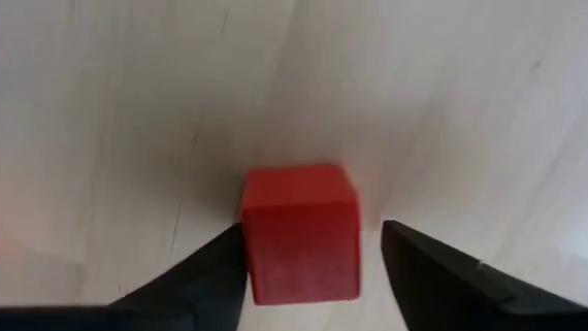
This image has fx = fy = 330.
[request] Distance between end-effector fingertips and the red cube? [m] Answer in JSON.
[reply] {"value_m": 0.026}
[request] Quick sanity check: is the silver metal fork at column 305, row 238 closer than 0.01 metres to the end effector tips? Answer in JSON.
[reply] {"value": null}
